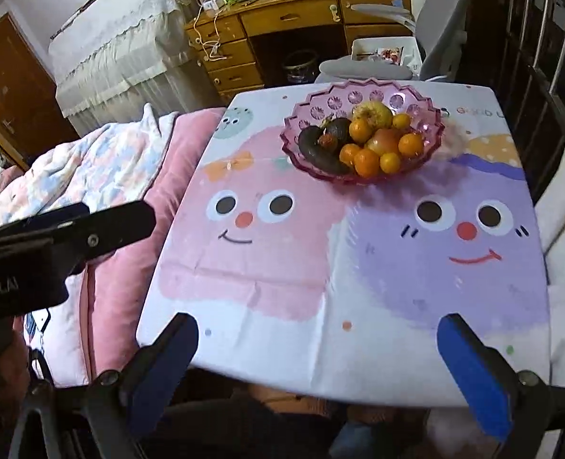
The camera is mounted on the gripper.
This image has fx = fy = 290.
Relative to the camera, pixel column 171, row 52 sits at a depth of one hundred thirty-five centimetres.
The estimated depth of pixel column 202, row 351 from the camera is forty-two centimetres.
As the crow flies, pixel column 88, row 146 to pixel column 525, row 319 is one hundred seventy-three centimetres.
